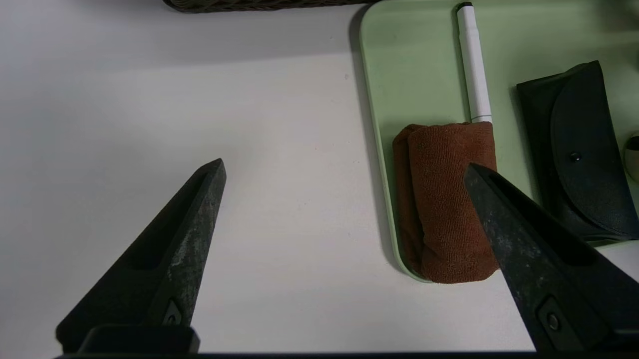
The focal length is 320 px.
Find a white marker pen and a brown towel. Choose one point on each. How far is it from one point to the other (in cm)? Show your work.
White marker pen: pixel (469, 33), depth ≈ 31.2 cm
Brown towel: pixel (447, 246), depth ≈ 24.7 cm
Difference across the image ≈ 20.1 cm
Depth difference = 31.2 - 24.7 = 6.5 cm
Total distance = √(difference across the image² + depth difference²) = √(20.1² + 6.5²) = 21.1 cm
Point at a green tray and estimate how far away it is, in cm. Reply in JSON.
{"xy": [544, 35], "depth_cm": 34.1}
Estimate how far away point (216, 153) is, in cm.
28.0
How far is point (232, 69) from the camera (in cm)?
28.9
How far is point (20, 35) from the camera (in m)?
0.27
